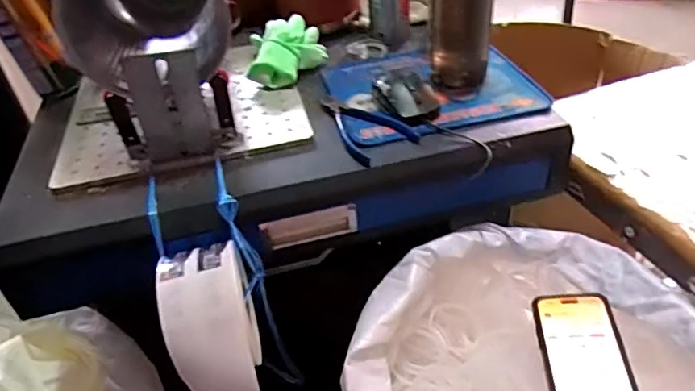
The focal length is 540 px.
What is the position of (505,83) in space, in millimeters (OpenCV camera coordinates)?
(206, -146, 694)

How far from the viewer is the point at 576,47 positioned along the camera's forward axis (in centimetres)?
138.6

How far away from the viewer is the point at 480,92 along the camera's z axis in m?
0.689

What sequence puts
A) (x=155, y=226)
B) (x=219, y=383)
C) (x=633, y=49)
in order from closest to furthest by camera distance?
(x=219, y=383) → (x=155, y=226) → (x=633, y=49)

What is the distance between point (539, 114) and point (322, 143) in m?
0.260

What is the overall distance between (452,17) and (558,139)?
191 mm

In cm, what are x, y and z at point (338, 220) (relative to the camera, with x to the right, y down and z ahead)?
(-1.1, 2.8, 61.3)

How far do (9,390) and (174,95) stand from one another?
16.99 inches

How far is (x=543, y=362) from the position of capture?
0.566 m

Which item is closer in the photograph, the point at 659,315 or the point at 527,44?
the point at 659,315

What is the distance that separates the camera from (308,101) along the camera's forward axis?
2.246ft

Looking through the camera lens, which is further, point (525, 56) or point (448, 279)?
point (525, 56)

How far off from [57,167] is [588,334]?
61.0cm

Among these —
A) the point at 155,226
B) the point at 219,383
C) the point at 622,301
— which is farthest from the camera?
the point at 622,301

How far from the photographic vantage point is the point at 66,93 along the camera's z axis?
731 mm

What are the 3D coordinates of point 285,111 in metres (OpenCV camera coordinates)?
(-0.078, -0.105, 0.672)

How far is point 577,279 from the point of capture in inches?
24.51

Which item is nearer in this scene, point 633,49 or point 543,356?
point 543,356

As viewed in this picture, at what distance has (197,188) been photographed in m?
0.585

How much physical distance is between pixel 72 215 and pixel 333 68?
386 mm

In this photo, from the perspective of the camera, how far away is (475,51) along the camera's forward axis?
2.184 feet

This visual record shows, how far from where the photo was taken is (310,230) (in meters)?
0.610

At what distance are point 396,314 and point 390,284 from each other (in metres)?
0.040
